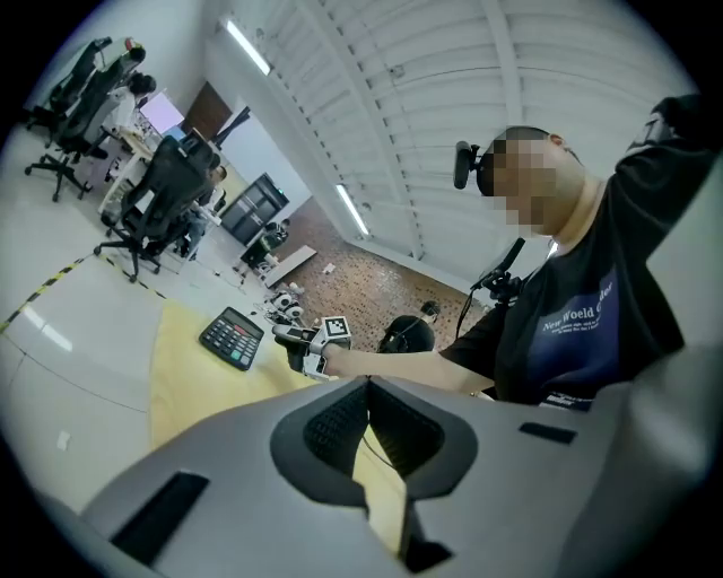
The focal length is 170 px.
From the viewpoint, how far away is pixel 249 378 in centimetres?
27.6

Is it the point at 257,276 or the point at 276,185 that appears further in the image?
the point at 276,185

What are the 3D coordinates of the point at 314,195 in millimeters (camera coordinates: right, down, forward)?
(-1150, -2187, 3548)

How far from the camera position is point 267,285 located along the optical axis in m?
4.41

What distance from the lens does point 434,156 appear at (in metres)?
1.58

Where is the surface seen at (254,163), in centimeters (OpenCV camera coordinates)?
(-457.3, -533.2, 540.4)

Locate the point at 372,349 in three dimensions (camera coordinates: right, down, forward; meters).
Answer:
(0.125, 0.990, 2.801)

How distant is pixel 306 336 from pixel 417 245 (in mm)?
3192

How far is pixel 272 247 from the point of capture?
3230 millimetres

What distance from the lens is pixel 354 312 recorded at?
11.025 feet

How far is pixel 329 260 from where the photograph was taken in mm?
4559

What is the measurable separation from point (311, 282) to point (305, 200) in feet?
19.99

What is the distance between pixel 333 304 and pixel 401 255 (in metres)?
1.82

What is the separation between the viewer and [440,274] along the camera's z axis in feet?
9.93

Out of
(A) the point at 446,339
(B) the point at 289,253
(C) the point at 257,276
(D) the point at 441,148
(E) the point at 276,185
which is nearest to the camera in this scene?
(D) the point at 441,148

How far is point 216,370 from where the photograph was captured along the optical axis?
0.22 m

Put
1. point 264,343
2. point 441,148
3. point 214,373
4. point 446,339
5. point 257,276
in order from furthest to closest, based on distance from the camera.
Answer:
point 257,276 → point 446,339 → point 441,148 → point 264,343 → point 214,373

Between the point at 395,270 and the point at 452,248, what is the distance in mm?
1210

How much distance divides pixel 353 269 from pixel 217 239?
3957 mm

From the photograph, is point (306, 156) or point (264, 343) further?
point (306, 156)

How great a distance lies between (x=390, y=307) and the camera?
309.5 cm

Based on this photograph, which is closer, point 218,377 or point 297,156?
point 218,377

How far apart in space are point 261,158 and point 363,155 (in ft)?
21.09
